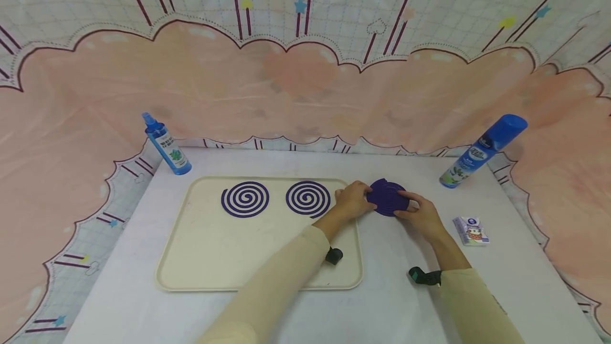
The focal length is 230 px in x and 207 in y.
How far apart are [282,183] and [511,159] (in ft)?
2.152

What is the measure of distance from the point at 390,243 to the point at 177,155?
0.579 m

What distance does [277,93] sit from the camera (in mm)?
519

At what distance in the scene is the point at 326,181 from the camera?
0.638 metres

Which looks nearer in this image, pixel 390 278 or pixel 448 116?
pixel 390 278

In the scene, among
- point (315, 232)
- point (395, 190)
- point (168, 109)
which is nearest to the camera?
point (315, 232)

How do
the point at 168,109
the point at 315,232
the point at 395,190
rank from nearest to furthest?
the point at 315,232 → the point at 168,109 → the point at 395,190

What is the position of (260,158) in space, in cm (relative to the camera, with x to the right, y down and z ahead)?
(-15.6, -4.6, 69.1)

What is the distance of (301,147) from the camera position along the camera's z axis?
27.75 inches

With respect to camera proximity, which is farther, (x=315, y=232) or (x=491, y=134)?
(x=491, y=134)

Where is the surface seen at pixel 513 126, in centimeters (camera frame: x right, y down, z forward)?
(42.1, -10.6, 47.7)

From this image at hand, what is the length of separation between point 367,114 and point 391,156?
0.232 metres

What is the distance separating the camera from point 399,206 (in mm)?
594

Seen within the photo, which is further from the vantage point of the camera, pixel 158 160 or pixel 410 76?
pixel 158 160

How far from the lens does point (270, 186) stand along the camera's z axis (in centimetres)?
61.8

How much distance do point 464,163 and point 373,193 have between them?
24.3 cm

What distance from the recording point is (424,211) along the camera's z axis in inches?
20.61

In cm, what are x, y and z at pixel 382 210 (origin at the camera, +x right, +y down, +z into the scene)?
(18.7, 11.0, 60.0)

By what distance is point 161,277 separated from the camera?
0.455 meters

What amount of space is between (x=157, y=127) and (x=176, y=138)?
0.149 m

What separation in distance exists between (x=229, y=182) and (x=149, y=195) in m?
0.193

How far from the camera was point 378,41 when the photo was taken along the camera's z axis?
407 millimetres

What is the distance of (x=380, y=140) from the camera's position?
66.9cm
